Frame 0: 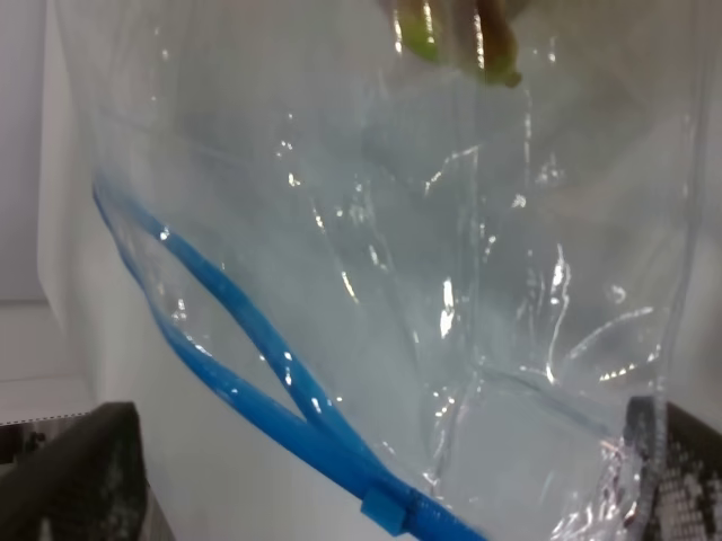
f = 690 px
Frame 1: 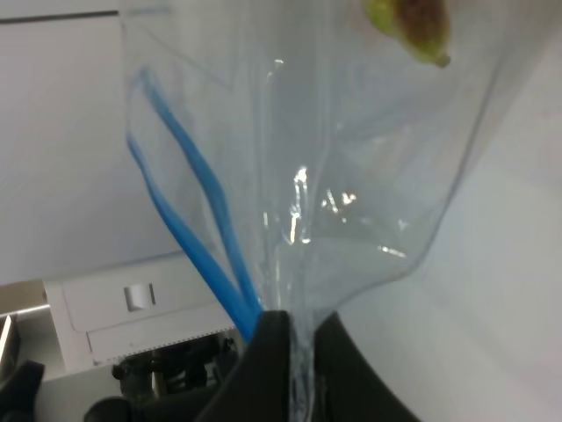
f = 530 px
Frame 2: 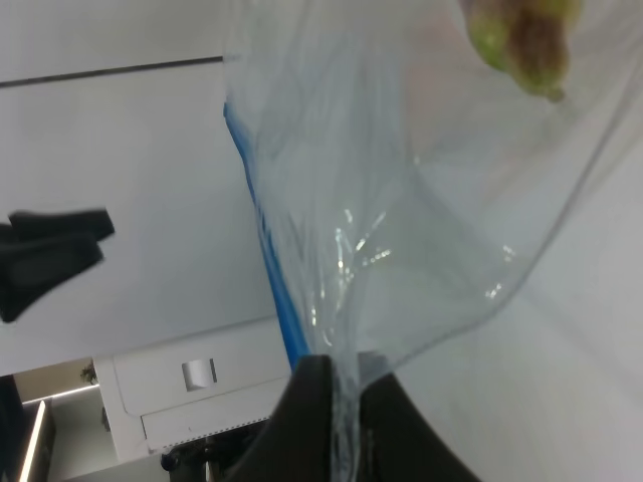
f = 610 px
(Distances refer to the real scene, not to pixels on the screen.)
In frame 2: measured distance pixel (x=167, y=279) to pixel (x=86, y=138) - 209 mm
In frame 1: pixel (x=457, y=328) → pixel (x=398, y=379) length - 60 mm
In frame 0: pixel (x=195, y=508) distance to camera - 319 mm
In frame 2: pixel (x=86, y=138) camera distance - 656 mm
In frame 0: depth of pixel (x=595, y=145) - 153 mm
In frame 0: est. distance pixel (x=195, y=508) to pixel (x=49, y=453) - 237 mm
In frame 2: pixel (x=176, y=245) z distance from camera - 757 mm
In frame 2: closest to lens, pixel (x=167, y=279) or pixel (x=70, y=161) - pixel (x=70, y=161)
